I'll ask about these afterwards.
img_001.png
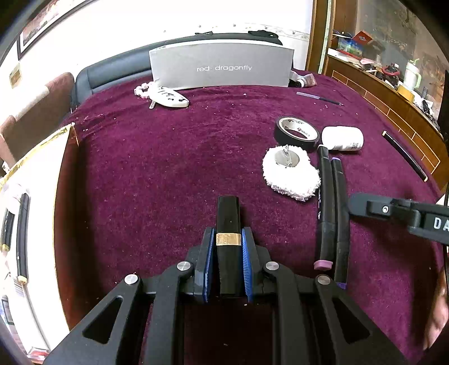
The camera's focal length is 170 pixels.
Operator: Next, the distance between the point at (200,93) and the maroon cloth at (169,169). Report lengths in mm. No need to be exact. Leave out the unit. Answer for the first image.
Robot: 196
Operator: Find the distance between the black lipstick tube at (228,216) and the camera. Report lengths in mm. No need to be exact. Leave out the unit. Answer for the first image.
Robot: 118
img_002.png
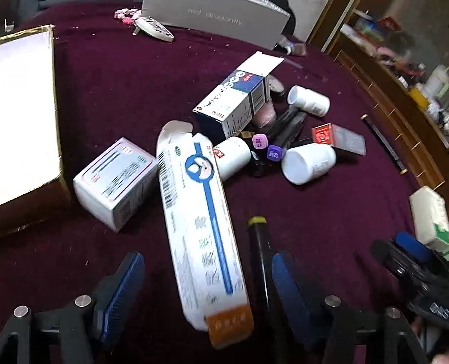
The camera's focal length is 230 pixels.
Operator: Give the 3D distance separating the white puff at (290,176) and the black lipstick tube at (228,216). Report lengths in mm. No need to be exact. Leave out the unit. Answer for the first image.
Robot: 62
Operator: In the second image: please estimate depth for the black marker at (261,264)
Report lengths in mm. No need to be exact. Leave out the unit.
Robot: 155
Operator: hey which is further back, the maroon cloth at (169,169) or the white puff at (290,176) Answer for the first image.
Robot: maroon cloth
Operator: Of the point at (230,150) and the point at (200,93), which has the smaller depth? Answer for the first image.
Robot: point at (230,150)
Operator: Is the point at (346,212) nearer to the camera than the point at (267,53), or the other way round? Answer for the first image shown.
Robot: point at (346,212)
